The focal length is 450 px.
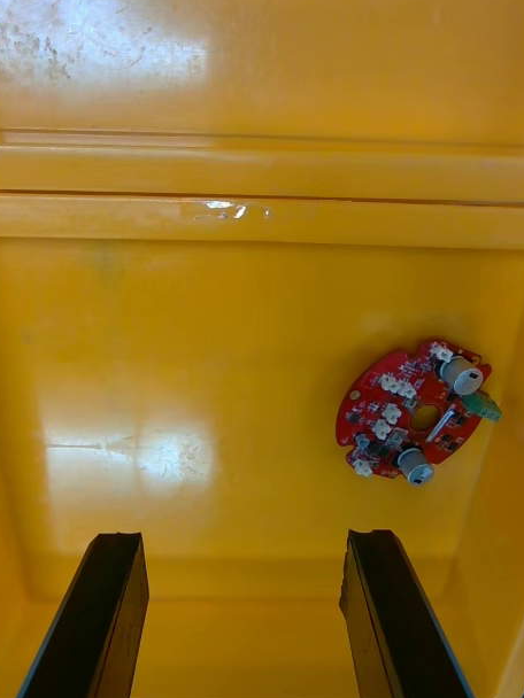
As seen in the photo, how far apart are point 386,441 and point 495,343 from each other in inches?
3.21

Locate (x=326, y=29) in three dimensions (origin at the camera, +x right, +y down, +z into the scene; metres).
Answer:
(0.028, -0.137, 0.188)

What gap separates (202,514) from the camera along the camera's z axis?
296 mm

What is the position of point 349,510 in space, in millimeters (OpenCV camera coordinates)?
(57, 105, 300)

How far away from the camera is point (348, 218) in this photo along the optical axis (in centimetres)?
15.9

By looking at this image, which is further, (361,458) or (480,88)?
(361,458)

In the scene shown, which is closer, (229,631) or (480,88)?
(480,88)

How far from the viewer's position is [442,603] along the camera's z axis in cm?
33.1

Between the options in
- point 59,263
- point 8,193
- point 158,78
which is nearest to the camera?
point 8,193

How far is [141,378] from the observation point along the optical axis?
253mm

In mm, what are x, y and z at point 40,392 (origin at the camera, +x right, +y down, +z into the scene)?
(-126, 25, 254)

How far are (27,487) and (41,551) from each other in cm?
5.6

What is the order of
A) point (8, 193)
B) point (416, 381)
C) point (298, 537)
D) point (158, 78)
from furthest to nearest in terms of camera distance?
point (298, 537), point (416, 381), point (158, 78), point (8, 193)

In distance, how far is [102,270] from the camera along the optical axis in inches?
8.91

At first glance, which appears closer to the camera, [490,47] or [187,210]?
[187,210]

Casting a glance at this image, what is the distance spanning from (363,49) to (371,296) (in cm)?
11.4

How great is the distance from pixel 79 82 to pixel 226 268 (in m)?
0.106

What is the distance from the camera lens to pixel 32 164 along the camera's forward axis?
0.147m

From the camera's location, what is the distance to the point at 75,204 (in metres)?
0.153

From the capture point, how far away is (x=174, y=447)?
27.3 cm

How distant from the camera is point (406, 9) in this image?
186 mm

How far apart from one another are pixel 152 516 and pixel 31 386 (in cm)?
11.4

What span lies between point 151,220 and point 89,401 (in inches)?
5.50
